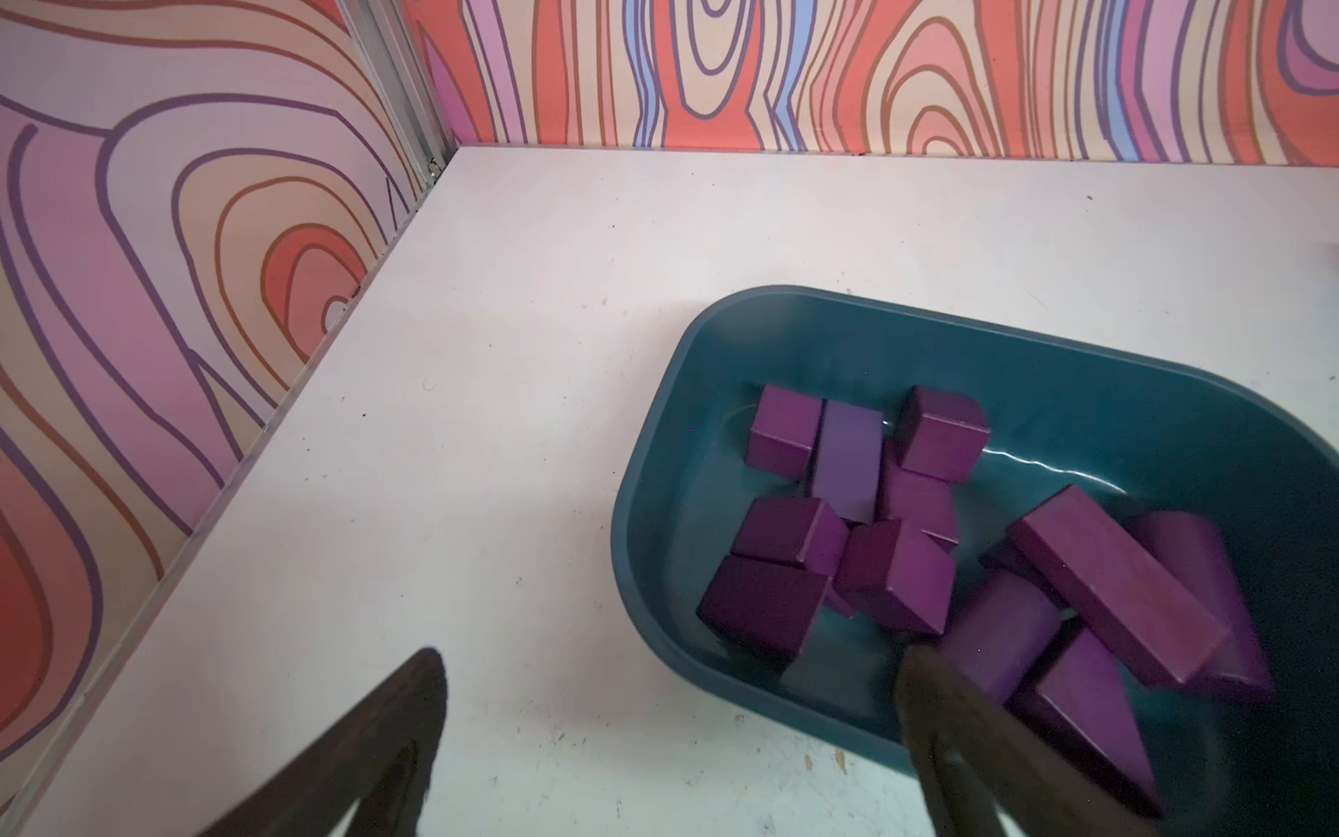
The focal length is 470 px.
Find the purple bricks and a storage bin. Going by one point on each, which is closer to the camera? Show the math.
Purple bricks: at (898, 572), depth: about 17.3 cm
Storage bin: at (906, 341), depth: about 21.5 cm
Depths: 17.3 < 21.5
Answer: purple bricks
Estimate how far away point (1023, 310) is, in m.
0.300
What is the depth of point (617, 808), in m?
0.169
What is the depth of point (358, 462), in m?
0.252
